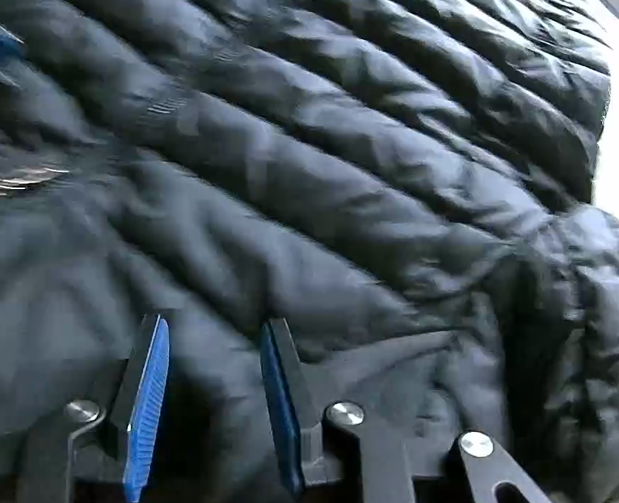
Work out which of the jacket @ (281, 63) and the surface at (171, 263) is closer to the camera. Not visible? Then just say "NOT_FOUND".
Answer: The surface at (171, 263).
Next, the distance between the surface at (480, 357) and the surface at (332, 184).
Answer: 79 millimeters.
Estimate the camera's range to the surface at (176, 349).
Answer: 120 millimeters.
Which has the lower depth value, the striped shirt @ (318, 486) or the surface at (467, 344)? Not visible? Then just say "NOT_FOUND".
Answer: NOT_FOUND
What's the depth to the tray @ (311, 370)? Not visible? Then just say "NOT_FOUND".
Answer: NOT_FOUND
